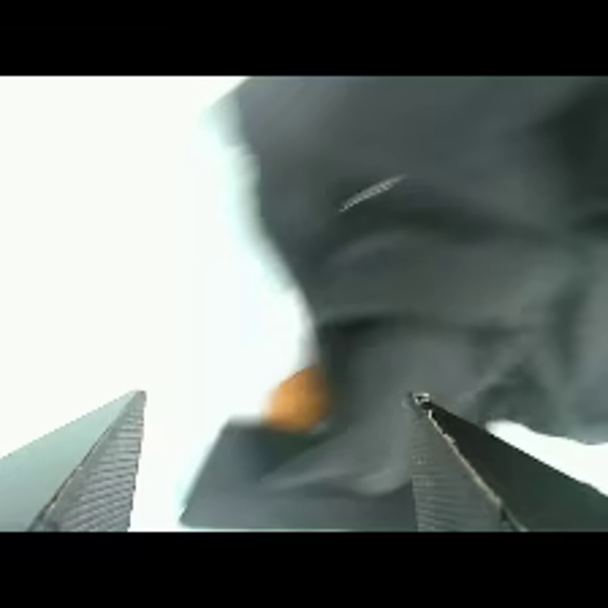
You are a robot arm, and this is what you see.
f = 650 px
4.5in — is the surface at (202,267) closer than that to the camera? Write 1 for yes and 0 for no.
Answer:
0
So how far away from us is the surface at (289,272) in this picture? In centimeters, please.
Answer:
26.2cm
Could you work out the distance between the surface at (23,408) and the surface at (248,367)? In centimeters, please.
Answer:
8.9cm
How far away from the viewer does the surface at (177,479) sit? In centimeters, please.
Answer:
28.7cm
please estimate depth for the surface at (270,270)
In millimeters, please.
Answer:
257mm
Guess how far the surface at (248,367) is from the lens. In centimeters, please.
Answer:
27.5cm
